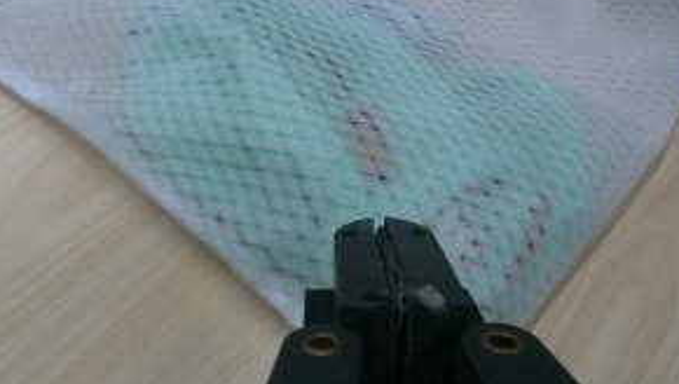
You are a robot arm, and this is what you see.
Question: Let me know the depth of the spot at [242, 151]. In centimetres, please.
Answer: 17.2 centimetres

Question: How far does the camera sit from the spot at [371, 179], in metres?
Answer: 0.170 metres

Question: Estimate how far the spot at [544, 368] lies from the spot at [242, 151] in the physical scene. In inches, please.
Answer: 5.1 inches

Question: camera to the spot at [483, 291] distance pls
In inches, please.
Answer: 6.2 inches

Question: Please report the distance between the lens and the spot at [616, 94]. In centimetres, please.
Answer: 22.5 centimetres

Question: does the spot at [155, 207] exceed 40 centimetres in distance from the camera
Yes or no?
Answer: no

